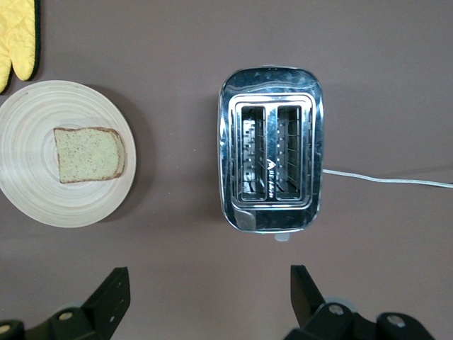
the toaster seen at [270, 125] forward offset from the fingertips along the gripper's axis ... 0.253m
in-hand camera vertical offset from the tool axis to the toaster ... 0.098m up
required lateral move for the toaster ... Right
